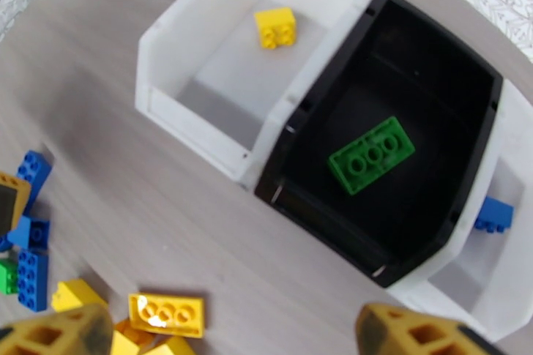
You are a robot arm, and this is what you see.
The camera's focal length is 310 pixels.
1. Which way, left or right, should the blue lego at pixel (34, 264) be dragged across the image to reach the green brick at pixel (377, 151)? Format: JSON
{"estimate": "right"}
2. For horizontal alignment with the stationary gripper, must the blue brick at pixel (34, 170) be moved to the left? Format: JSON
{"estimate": false}
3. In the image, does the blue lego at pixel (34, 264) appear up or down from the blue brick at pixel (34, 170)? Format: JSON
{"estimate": "down"}
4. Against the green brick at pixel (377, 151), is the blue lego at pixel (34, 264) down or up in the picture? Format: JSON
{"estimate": "down"}
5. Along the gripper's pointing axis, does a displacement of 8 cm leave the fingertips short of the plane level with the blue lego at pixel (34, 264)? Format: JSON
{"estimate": true}
